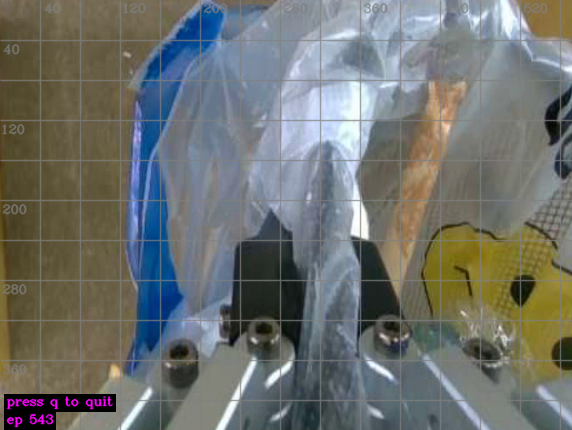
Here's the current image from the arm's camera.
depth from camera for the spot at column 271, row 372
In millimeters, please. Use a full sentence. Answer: Seen from the camera, the spot at column 271, row 372 lies at a depth of 89 mm.
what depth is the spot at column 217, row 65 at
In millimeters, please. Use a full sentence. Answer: The distance between the camera and the spot at column 217, row 65 comes out to 151 mm.
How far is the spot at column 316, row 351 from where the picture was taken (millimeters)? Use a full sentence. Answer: Seen from the camera, the spot at column 316, row 351 lies at a depth of 94 mm.
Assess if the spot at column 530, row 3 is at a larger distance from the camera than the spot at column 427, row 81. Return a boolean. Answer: True
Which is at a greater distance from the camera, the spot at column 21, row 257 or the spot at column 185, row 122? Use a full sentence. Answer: Between the spot at column 185, row 122 and the spot at column 21, row 257, the one that lies farther from the camera is the spot at column 21, row 257.
